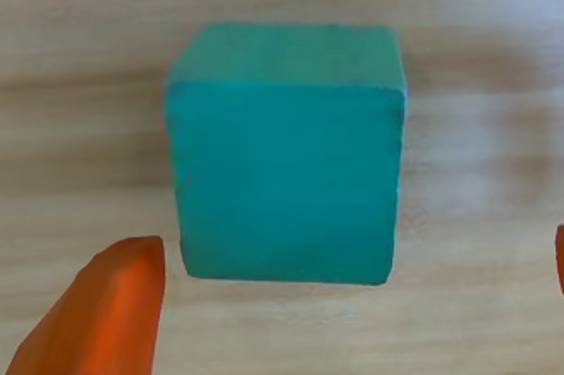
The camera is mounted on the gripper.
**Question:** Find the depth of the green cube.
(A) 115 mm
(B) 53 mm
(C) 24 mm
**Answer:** A

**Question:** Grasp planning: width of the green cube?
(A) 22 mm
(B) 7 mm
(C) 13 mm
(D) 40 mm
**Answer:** D

